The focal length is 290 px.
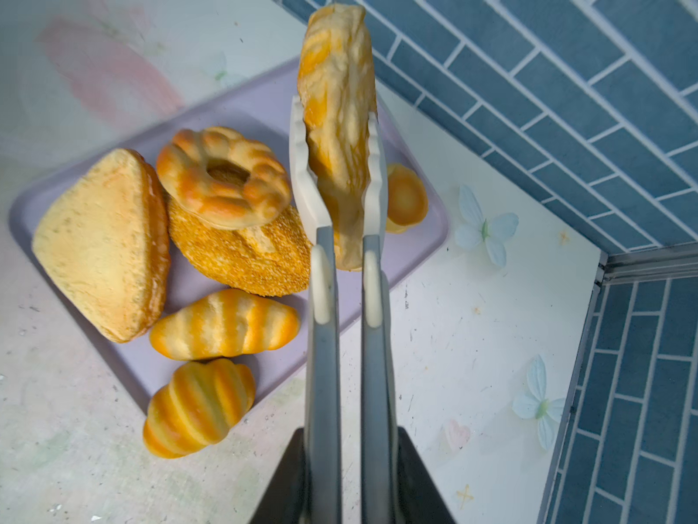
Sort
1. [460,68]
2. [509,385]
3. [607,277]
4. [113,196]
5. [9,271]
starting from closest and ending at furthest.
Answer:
1. [113,196]
2. [9,271]
3. [460,68]
4. [509,385]
5. [607,277]

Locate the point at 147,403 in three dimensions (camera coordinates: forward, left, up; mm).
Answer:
(261, 183, -121)

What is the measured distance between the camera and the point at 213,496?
271 millimetres

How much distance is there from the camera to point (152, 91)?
0.305m

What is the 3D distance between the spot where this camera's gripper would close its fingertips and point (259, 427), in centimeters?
24.1

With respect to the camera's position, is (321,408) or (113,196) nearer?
(321,408)

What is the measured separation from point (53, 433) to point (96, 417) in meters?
0.031

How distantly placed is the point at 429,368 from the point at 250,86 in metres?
0.370

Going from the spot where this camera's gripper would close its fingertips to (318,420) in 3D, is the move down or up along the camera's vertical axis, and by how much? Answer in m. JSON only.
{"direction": "up", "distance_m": 0.020}

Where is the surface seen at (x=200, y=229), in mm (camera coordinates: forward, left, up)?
(249, 126, 24)

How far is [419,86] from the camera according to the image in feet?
1.283

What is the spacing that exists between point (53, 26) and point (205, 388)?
1.146ft

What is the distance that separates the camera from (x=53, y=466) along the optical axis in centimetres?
24.0

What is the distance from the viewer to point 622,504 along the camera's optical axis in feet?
1.216

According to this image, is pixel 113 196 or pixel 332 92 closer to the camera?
pixel 332 92

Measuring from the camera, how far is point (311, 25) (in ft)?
0.470

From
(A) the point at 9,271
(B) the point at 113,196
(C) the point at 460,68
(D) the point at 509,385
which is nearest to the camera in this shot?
(B) the point at 113,196

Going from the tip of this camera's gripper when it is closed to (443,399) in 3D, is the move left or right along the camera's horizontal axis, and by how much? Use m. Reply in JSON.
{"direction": "right", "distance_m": 0.119}

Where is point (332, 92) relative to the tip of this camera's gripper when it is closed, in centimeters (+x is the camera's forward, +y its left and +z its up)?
(3.5, 0.5, 12.0)

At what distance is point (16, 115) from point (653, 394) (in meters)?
0.788

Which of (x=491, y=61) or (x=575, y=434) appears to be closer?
(x=491, y=61)

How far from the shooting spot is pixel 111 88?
29.5cm

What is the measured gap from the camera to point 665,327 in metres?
0.427

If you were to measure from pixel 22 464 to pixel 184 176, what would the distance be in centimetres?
26.2

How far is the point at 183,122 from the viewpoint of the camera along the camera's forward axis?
308 millimetres

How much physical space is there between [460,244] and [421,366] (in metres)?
0.159

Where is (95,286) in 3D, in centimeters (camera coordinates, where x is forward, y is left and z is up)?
(23.8, 20.8, -2.0)
